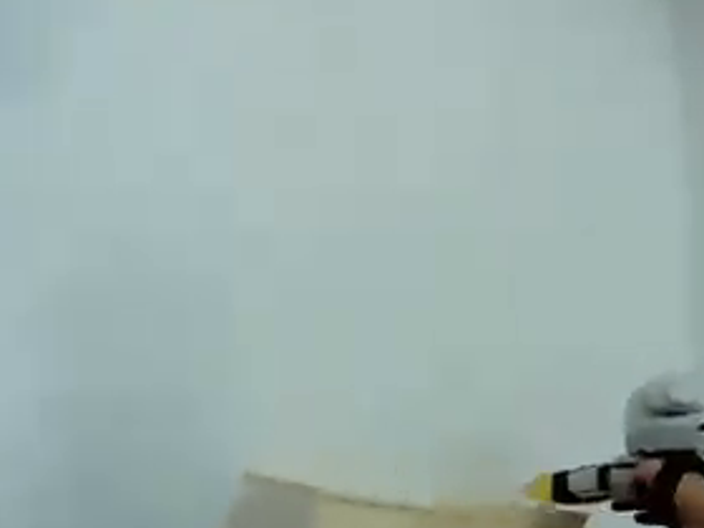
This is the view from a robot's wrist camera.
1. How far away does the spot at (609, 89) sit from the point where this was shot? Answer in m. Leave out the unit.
0.948
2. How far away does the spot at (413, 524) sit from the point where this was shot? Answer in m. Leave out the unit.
0.257
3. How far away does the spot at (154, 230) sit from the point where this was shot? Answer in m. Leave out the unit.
0.537
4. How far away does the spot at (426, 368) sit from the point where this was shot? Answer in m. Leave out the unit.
0.614
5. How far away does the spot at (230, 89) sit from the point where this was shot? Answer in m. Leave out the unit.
0.620
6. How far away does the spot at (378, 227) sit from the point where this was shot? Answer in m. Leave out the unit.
0.647
